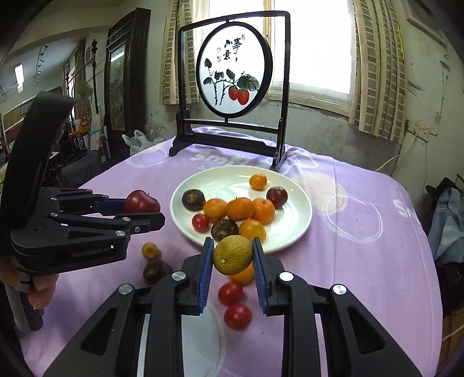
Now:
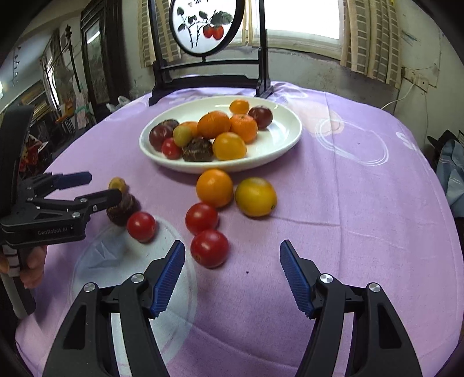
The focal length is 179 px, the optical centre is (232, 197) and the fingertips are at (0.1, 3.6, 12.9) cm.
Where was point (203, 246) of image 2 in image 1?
[234, 317]
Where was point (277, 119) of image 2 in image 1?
[291, 199]
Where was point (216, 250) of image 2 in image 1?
[242, 318]
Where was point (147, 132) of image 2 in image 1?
[176, 199]
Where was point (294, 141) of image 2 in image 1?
[305, 229]
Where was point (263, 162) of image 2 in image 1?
[279, 249]
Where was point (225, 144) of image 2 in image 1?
[249, 231]
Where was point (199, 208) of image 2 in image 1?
[230, 287]
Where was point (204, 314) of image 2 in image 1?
[231, 360]
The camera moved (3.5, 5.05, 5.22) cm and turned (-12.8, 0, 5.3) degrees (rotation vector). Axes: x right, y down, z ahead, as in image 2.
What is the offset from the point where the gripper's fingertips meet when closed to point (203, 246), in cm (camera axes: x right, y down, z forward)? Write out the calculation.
Same point in image 1: (234, 317)
Lens distortion: too large to triangulate
Estimated depth ≈ 13.0 cm
Right of the camera ≈ -2.2 cm
Down from the camera ≈ 3.7 cm
From the fingertips = (right, down, depth) - fingertips = (-2.2, 3.7, 13.0) - (0.1, 3.6, 12.9) = (-2.3, 0.1, 0.1) cm
If I closed now, would that point be between the fingertips? maybe
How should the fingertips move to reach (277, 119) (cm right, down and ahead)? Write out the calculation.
Same point in image 1: (291, 199)
Lens distortion: too large to triangulate
Estimated depth ≈ 28.8 cm
Right of the camera ≈ 7.9 cm
Down from the camera ≈ -13.9 cm
From the fingertips = (right, down, depth) - fingertips = (7.9, -13.9, 28.8) - (0.1, 3.6, 12.9) = (7.8, -17.5, 15.9) cm
If I closed now, would that point be between the fingertips? no
